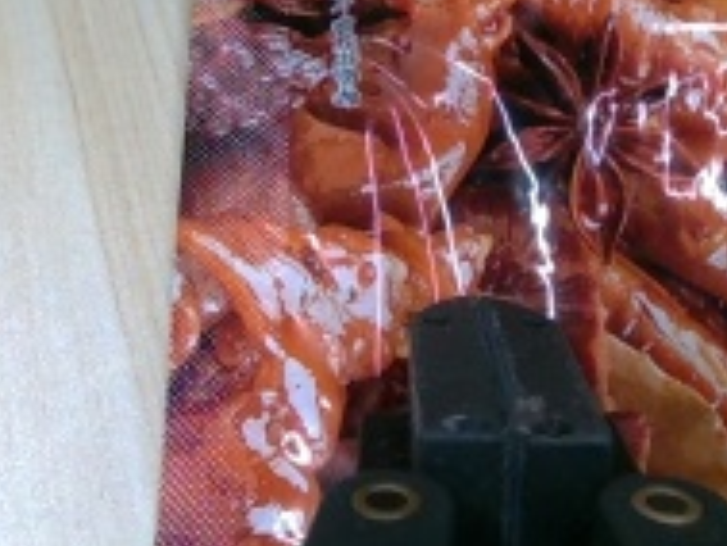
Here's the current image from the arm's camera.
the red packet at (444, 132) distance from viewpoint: 128 mm
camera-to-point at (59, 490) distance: 110 mm
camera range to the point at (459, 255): 123 mm
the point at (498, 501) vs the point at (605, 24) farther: the point at (605, 24)
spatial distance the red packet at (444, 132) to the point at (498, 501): 69 mm
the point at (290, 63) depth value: 134 mm
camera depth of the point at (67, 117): 132 mm
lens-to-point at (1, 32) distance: 138 mm
